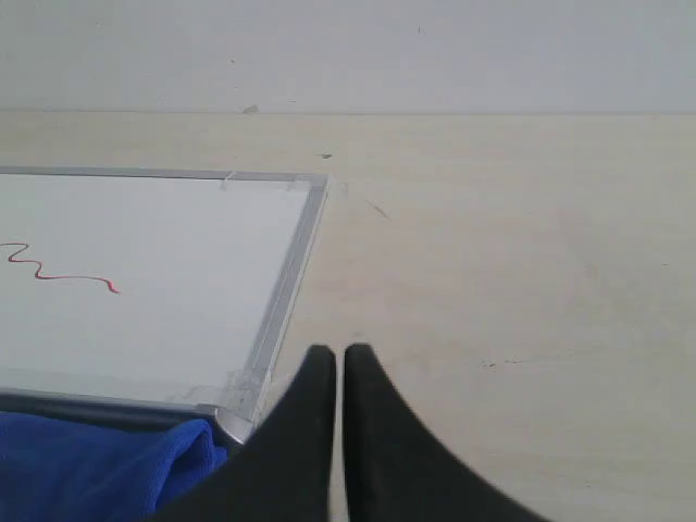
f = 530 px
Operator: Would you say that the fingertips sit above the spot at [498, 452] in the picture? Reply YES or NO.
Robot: YES
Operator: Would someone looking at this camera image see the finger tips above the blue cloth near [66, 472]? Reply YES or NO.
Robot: YES
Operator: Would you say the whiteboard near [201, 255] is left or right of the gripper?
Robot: Left
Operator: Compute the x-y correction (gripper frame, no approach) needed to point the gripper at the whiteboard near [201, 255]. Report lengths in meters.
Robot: 0.117 m left; 0.097 m down
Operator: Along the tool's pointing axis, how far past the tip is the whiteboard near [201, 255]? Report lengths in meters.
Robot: 0.314 m
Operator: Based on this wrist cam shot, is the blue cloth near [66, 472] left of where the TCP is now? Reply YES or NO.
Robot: YES
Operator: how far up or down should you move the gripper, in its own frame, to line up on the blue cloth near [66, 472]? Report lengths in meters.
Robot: 0.132 m down
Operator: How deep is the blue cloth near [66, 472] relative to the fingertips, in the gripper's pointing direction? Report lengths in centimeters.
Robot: 11.2 cm
